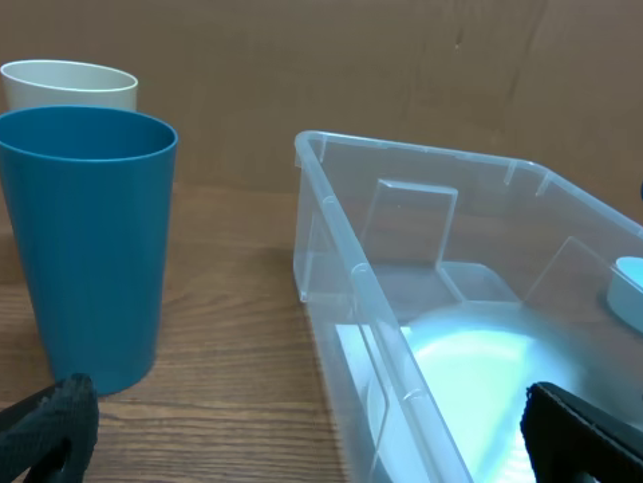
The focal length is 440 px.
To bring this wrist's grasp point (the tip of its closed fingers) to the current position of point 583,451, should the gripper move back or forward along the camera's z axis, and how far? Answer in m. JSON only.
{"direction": "back", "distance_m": 0.019}

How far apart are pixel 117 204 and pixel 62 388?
146 millimetres

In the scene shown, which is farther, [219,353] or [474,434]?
[219,353]

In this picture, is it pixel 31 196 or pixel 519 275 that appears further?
pixel 519 275

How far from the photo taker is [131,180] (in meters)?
0.210

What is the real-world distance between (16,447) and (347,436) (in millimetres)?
239

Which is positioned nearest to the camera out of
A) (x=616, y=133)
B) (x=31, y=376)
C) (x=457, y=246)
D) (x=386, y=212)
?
(x=31, y=376)

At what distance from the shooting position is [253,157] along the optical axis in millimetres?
596

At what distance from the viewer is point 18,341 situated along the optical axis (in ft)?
0.999

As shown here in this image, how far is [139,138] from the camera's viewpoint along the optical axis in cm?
25.8

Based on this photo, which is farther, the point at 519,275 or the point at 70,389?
the point at 519,275

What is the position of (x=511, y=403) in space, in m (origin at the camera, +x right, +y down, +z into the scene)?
(0.141, 0.120, 0.325)

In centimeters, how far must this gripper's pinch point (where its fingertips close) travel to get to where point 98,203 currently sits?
16.2

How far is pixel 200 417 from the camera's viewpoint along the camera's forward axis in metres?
0.281

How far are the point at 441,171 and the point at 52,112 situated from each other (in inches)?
13.72

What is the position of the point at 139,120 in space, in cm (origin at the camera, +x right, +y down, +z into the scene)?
(-10.7, -7.2, 25.4)

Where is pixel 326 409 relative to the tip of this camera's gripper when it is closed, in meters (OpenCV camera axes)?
(0.006, 0.085, 0.211)

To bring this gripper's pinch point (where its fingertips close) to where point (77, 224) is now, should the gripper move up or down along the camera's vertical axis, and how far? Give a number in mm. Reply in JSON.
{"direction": "up", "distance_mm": 42}

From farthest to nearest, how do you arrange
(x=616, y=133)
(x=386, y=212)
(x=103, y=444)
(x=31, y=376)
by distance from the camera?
(x=616, y=133) > (x=386, y=212) > (x=31, y=376) > (x=103, y=444)

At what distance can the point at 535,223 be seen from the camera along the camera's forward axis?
491 millimetres

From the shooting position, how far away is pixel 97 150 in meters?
0.263

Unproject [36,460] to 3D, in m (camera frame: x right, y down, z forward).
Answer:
(-0.050, 0.038, 0.074)

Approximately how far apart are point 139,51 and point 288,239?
0.931ft

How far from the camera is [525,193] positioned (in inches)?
19.09

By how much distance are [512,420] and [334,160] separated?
0.266 metres

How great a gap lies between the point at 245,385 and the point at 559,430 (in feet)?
0.849

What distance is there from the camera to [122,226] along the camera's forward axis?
221 millimetres
